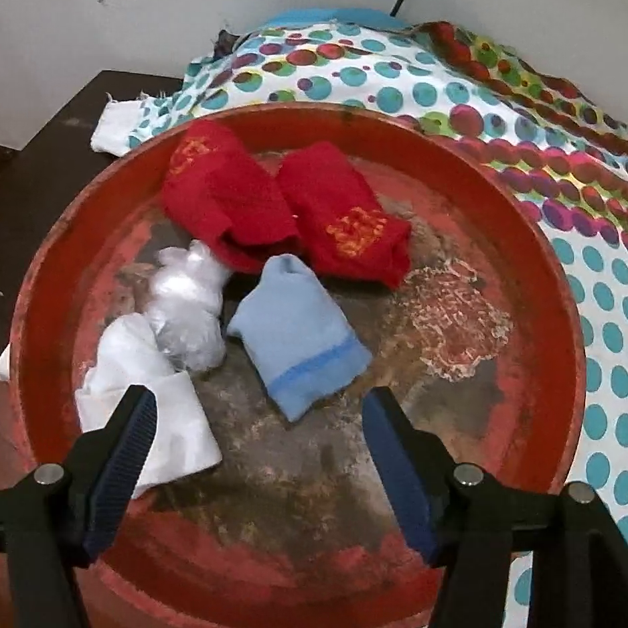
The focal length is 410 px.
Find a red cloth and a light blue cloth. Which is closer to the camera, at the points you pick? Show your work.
Red cloth: pixel (349, 238), depth ≈ 21.8 cm
Light blue cloth: pixel (304, 349), depth ≈ 18.9 cm
Comparison: 18.9 < 21.8
Answer: light blue cloth
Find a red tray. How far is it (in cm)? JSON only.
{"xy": [278, 549], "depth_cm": 17.6}
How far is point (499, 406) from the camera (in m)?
0.204
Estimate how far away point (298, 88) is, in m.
0.324
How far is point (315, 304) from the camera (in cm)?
19.7
